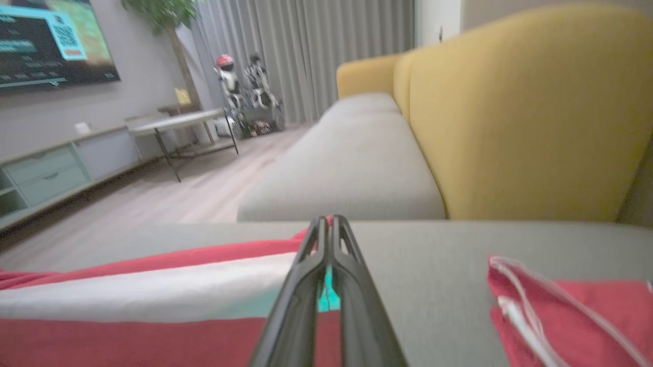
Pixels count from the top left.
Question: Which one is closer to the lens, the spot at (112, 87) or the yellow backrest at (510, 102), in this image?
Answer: The yellow backrest at (510, 102).

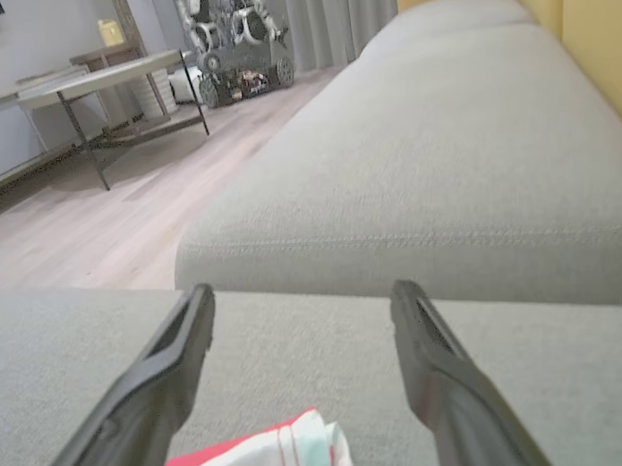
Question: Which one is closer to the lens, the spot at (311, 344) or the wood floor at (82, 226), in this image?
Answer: The spot at (311, 344).

